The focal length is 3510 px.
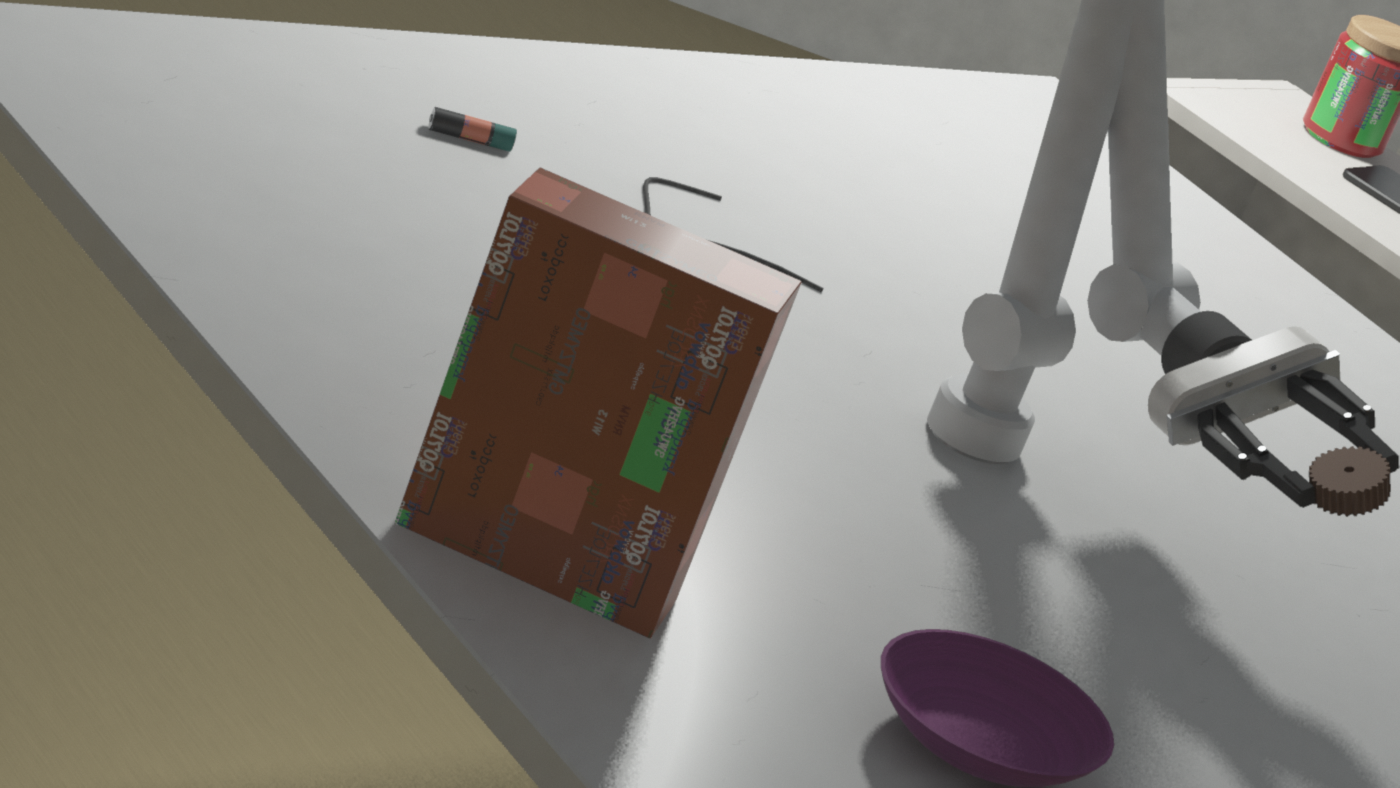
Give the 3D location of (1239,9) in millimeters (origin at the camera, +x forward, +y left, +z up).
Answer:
(5223, -803, 572)

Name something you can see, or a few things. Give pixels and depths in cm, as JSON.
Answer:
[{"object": "battery", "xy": [472, 129], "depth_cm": 265.0}, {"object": "bowl", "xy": [994, 709], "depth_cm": 213.9}]

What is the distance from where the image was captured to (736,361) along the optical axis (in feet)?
6.579

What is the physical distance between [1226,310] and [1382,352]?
145 millimetres

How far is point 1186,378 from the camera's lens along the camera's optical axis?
234.5 centimetres

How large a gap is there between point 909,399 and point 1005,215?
437 millimetres

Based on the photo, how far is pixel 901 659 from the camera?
2.115m

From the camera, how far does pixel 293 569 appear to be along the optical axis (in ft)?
11.286

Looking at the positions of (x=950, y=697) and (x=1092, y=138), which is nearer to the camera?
(x=950, y=697)

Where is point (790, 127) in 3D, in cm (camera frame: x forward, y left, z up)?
(292.3, -7.5, 22.2)

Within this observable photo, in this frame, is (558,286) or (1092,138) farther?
(1092,138)

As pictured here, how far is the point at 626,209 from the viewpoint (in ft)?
6.714

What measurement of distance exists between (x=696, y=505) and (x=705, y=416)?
0.185 feet

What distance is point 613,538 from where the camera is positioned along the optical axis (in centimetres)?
206.5

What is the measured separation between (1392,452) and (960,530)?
29.1 centimetres

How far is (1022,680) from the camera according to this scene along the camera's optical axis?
2149mm

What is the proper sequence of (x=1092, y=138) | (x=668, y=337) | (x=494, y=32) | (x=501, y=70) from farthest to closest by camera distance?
(x=494, y=32), (x=501, y=70), (x=1092, y=138), (x=668, y=337)

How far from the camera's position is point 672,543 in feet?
6.744
